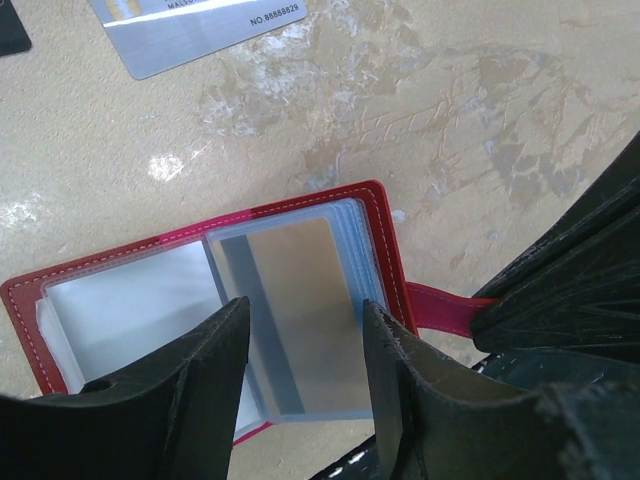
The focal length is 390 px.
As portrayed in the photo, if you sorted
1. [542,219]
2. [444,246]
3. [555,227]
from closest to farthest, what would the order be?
[555,227]
[444,246]
[542,219]

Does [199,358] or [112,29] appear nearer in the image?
[199,358]

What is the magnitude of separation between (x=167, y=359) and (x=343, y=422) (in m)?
0.145

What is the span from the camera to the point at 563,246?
4.21 inches

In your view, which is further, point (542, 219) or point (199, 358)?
point (542, 219)

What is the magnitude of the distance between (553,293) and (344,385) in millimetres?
90

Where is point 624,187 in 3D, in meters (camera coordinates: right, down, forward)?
(0.072, -0.014, 0.093)

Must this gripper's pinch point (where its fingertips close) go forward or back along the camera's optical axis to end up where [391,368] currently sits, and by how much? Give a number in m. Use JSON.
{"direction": "back", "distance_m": 0.062}

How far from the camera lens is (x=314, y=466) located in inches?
7.93

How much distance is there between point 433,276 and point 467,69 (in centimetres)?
12.0

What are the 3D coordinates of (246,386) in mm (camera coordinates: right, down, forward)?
(-36, 64, 175)

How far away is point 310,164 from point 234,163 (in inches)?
1.43

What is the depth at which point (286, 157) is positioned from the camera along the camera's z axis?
0.184 meters

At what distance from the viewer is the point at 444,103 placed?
216mm

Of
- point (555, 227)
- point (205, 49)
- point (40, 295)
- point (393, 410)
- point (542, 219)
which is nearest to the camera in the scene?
point (393, 410)

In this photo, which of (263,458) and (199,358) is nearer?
(199,358)

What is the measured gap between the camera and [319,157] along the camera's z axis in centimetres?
19.0

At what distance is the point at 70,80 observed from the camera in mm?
148

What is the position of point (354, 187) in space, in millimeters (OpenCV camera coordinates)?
(11, -21, 150)

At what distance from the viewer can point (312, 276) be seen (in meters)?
0.152

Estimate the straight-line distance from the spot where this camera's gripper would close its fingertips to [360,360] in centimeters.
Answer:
3.3

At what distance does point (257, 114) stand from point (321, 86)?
0.116ft

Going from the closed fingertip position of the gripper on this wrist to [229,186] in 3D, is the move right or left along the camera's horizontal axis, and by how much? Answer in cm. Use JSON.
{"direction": "left", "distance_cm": 3.5}

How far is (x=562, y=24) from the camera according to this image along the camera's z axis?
0.248 metres

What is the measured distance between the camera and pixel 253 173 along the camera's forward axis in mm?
178

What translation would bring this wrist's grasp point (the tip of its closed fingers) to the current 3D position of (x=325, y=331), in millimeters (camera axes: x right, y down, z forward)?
(8, 11, 8)

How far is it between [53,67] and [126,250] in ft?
0.242
